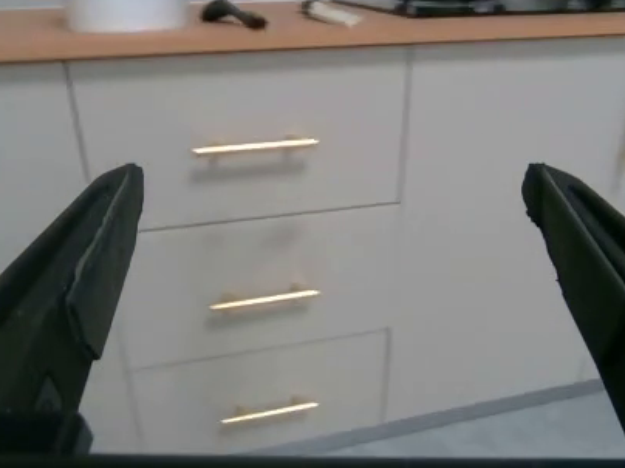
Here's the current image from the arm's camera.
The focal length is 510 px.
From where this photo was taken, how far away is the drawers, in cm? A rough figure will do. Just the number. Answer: 63
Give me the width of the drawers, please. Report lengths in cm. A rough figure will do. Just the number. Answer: 21
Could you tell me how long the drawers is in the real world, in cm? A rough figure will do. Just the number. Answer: 39
